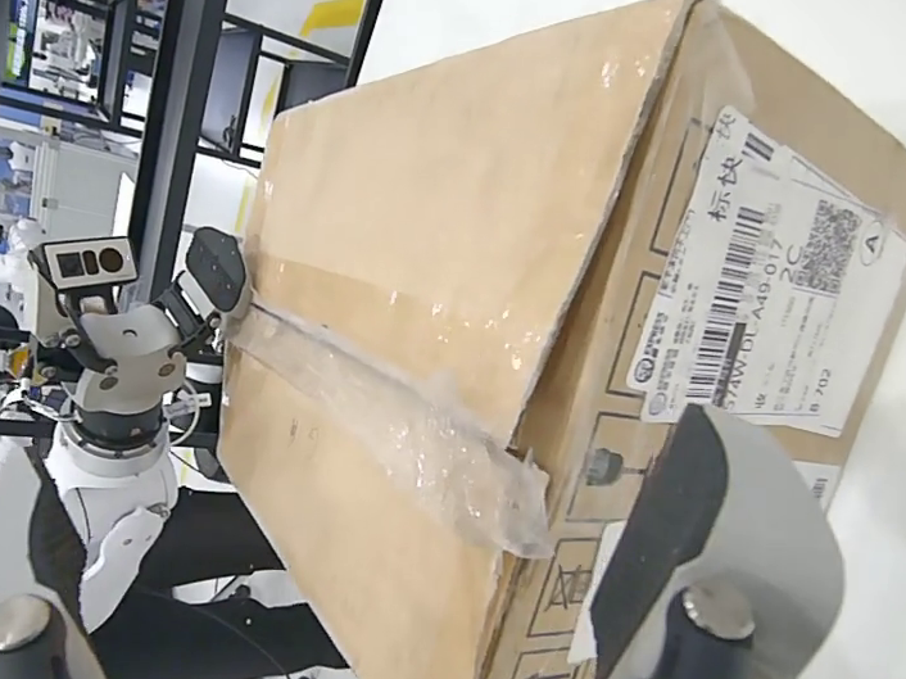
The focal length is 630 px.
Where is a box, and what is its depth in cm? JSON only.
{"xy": [507, 256], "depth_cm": 18.4}
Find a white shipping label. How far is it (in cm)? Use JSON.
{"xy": [782, 279], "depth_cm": 18.4}
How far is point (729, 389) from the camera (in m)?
0.187
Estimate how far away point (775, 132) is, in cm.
16.6
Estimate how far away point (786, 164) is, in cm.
17.1
